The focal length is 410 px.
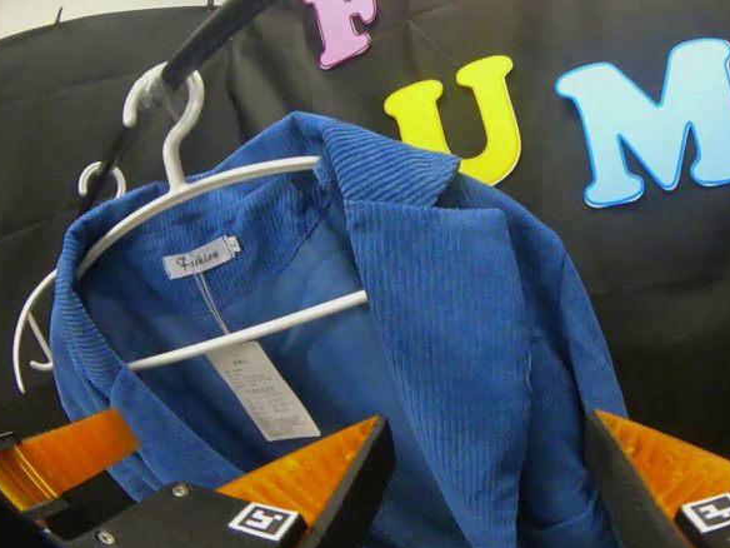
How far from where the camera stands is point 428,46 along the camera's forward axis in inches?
32.42

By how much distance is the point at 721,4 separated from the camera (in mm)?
361

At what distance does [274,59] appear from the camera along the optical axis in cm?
108.4

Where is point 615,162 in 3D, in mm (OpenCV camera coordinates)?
(468, -242, 630)

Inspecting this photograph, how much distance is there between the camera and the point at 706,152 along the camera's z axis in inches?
19.65

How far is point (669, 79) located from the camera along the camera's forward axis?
1.649 ft

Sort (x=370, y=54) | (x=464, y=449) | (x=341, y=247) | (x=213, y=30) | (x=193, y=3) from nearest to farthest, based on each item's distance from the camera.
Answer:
(x=213, y=30), (x=464, y=449), (x=341, y=247), (x=370, y=54), (x=193, y=3)

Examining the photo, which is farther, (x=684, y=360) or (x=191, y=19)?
(x=191, y=19)

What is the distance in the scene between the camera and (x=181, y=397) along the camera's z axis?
27.3 cm

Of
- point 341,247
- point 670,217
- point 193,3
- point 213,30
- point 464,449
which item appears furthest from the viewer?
point 193,3

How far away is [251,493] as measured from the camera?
10.2 centimetres

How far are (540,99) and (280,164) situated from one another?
0.698 metres

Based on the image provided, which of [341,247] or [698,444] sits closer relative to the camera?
[341,247]

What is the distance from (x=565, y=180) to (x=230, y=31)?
730 millimetres

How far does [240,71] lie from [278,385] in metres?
1.246

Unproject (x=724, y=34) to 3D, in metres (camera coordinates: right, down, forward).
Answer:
(0.633, -0.517, 0.389)

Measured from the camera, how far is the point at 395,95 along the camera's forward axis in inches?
36.10

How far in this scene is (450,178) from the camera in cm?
20.0

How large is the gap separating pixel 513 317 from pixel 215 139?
1.203 m

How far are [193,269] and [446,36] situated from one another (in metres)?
0.868

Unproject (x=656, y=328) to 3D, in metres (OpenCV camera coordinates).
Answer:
(0.556, 0.138, 0.630)

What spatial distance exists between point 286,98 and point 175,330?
3.411 ft

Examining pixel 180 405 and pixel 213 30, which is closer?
pixel 213 30
